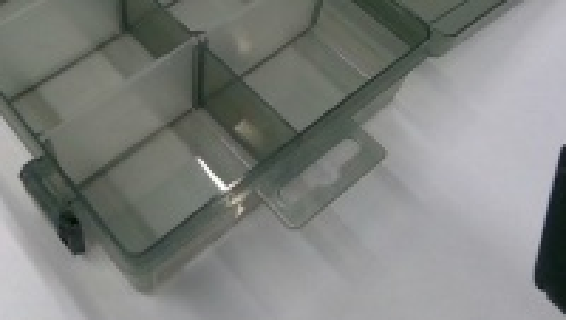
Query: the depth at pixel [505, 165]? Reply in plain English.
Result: From where the picture was taken, pixel [505, 165] is about 24.8 cm away.
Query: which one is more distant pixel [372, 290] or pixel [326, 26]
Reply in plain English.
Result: Seen from the camera, of pixel [372, 290] and pixel [326, 26] the further one is pixel [326, 26].
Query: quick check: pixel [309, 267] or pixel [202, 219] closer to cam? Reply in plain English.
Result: Of pixel [309, 267] and pixel [202, 219], the lower depth value goes to pixel [202, 219].
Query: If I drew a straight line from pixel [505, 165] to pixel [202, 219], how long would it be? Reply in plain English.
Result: Measured point to point, pixel [505, 165] and pixel [202, 219] are 12.7 cm apart.
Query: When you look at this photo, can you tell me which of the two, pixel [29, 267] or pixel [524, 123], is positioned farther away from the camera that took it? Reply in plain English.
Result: Between pixel [29, 267] and pixel [524, 123], the object deeper in the scene is pixel [524, 123].
